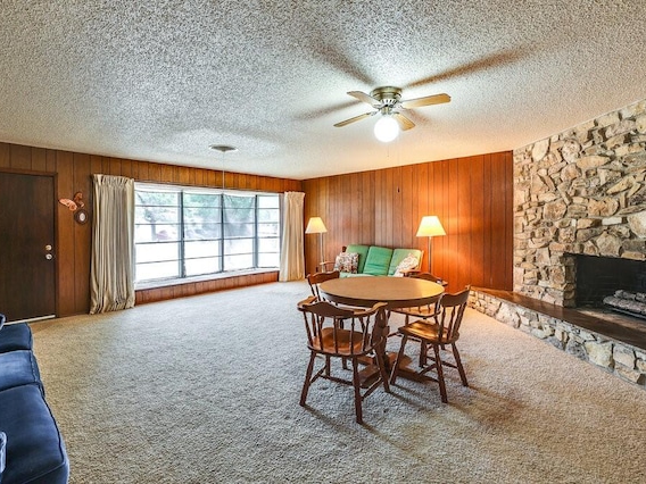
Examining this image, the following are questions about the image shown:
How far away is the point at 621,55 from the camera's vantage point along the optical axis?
2.18 metres

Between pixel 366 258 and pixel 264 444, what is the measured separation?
466 centimetres

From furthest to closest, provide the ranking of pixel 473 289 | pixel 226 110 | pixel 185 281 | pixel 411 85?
1. pixel 185 281
2. pixel 473 289
3. pixel 226 110
4. pixel 411 85

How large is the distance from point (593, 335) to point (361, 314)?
2386 mm

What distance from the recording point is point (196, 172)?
6128 millimetres

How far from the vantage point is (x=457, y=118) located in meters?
3.46

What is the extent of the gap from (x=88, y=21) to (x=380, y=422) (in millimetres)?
2898

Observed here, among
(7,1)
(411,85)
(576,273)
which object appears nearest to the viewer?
(7,1)

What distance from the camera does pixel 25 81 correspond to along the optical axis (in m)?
2.51

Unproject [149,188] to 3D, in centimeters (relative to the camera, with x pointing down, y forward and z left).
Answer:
(-92, 574, 295)

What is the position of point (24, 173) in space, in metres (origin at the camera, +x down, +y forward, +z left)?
(-0.90, 4.42, 3.91)

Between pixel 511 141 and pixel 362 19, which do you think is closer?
pixel 362 19

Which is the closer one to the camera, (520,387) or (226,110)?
(520,387)

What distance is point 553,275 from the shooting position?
410cm

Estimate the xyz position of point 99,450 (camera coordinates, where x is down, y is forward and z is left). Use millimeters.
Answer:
(1204, 1948, 1290)

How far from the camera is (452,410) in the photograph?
235 centimetres

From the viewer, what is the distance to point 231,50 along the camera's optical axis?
2111 mm

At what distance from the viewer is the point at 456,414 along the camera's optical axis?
7.59 ft

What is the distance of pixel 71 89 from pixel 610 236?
5.00 metres

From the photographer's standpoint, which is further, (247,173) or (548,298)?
(247,173)

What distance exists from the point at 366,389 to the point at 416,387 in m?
0.41

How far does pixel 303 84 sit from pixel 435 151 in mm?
2955

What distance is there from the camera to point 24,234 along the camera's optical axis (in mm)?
4439
